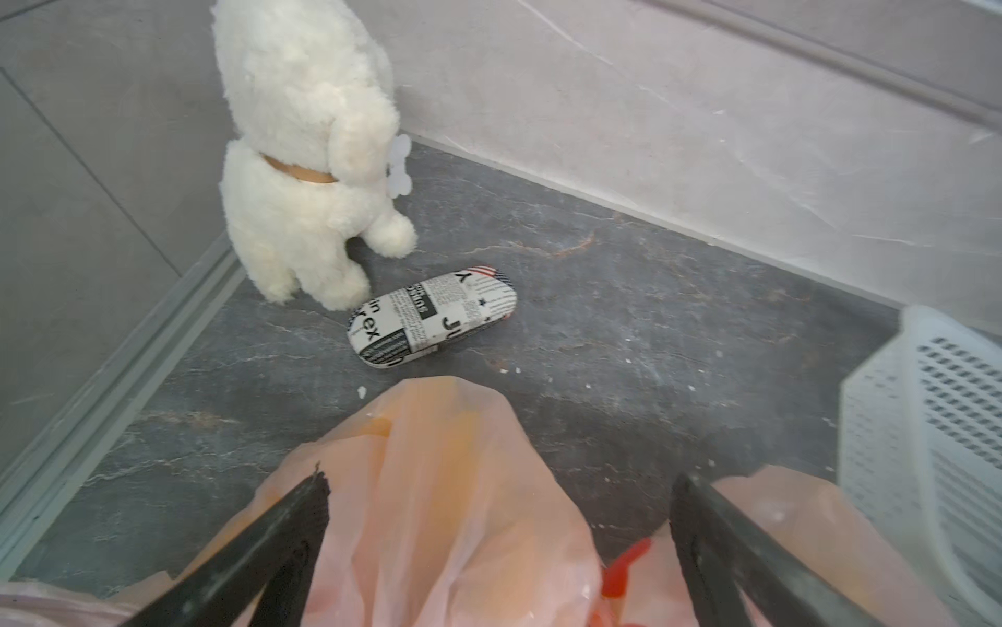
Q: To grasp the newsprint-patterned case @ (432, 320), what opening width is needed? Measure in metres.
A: 0.060 metres.
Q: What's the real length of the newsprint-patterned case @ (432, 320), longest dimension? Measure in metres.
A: 0.156 metres.
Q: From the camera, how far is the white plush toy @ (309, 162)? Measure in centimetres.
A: 23.7 centimetres.
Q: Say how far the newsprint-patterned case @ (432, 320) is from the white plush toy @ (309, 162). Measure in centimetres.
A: 14.5 centimetres.
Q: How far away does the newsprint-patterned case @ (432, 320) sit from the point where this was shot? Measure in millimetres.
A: 310 millimetres.
